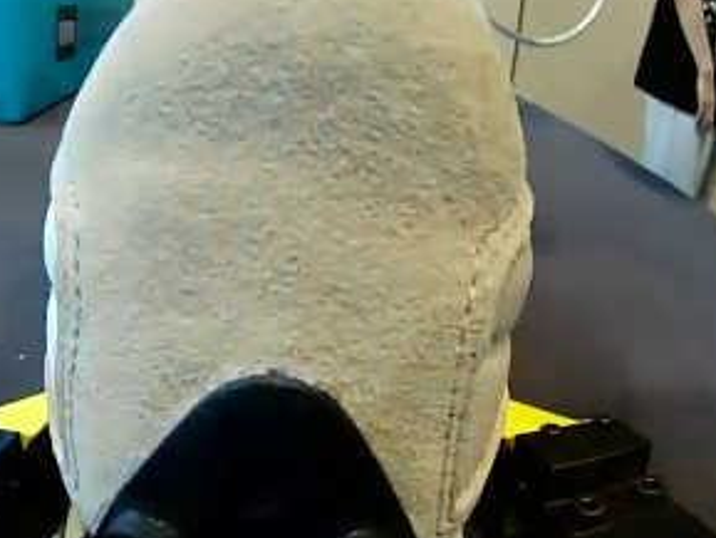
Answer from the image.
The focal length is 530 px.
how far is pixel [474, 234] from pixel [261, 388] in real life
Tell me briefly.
The real-world distance between pixel [261, 388] and pixel [474, 234] is approximately 0.035 m.
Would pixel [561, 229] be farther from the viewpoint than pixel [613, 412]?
yes
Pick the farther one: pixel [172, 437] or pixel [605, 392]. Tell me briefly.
Comparing how far pixel [172, 437] and pixel [605, 392] are from the camera, the farther is pixel [605, 392].
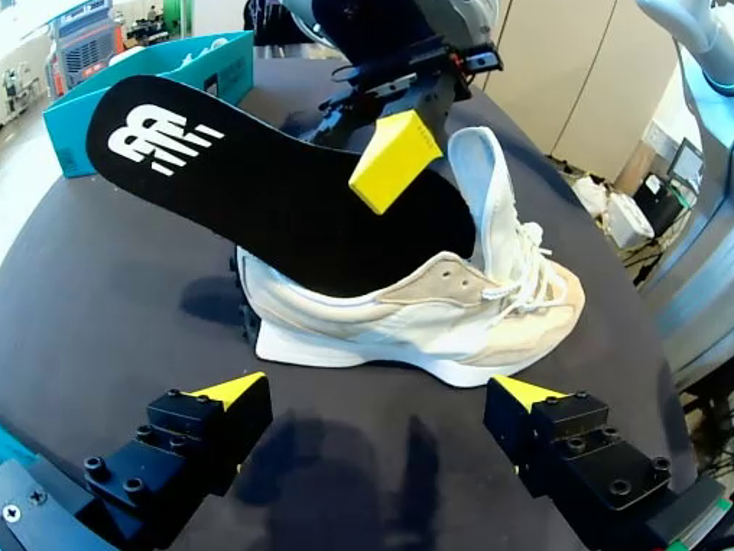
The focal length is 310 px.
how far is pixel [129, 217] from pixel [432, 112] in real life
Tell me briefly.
The real-world distance between pixel [432, 112] and pixel [129, 217] is approximately 0.362 m.
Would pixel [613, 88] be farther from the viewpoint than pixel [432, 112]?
yes
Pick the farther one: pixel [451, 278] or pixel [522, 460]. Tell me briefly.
Comparing how far pixel [451, 278] and pixel [522, 460] are from the camera, the farther is pixel [451, 278].
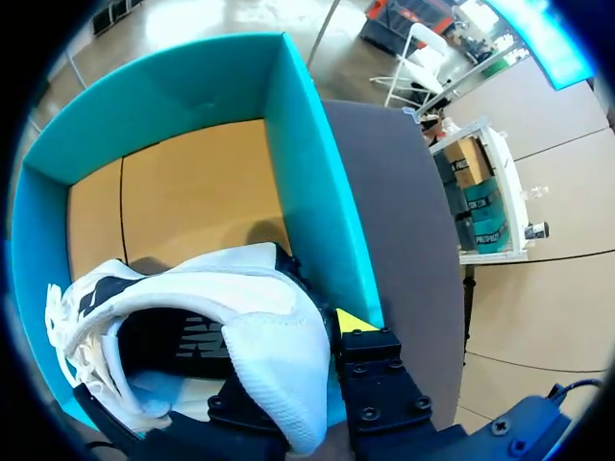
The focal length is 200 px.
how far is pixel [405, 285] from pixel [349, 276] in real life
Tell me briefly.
The real-world distance between pixel [349, 276] and pixel [405, 285] is approximately 0.207 m.
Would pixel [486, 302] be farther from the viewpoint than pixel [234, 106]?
yes
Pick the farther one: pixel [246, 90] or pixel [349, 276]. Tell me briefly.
Comparing how far pixel [246, 90] and pixel [349, 276] are from the camera, the farther is pixel [246, 90].
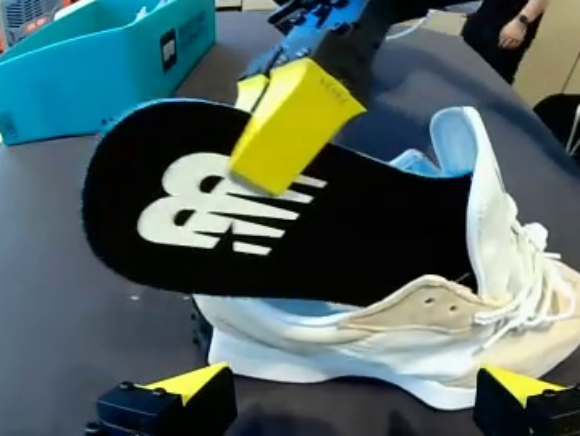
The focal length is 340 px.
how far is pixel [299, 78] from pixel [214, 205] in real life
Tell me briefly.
The real-world distance between pixel [214, 205] and pixel [299, 78] is approximately 0.046 m.
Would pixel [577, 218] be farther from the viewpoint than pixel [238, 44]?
no
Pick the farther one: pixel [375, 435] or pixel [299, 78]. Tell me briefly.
Comparing how far pixel [375, 435] and pixel [299, 78] are from the camera, the farther is pixel [375, 435].
